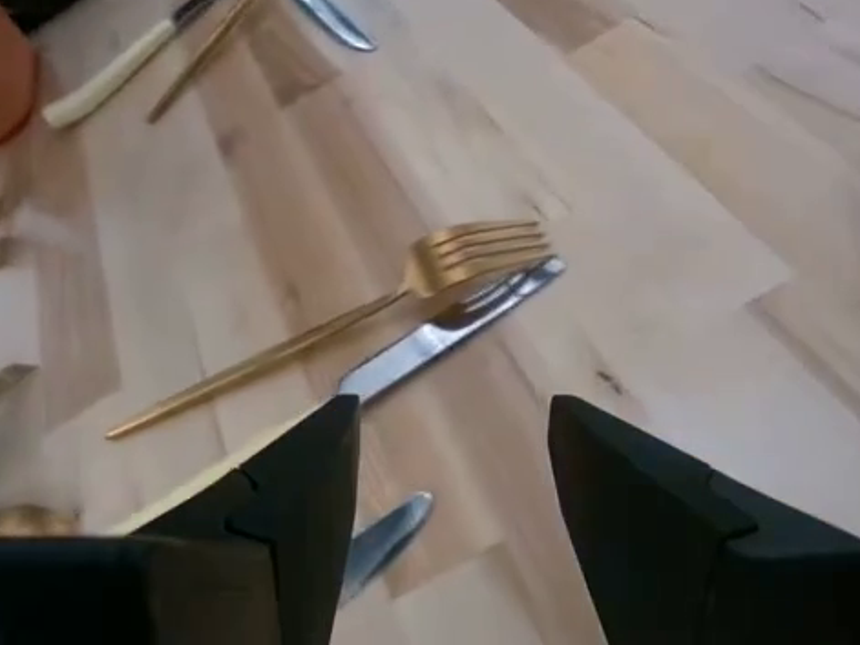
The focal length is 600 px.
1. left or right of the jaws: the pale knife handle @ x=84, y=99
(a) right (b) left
(b)
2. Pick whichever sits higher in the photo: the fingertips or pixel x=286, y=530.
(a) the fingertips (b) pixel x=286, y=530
(a)
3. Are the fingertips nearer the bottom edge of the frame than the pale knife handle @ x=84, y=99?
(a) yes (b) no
(a)
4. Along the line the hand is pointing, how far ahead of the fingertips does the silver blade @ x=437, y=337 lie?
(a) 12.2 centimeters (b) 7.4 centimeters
(a)
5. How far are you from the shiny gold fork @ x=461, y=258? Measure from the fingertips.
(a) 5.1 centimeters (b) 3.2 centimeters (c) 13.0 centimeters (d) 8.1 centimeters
(c)
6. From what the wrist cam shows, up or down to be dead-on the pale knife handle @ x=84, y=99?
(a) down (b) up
(b)
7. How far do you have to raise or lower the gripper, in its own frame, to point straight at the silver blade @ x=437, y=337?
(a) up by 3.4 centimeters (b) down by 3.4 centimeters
(b)
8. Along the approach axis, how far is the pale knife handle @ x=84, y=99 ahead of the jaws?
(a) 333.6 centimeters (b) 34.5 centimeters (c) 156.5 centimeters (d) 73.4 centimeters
(b)
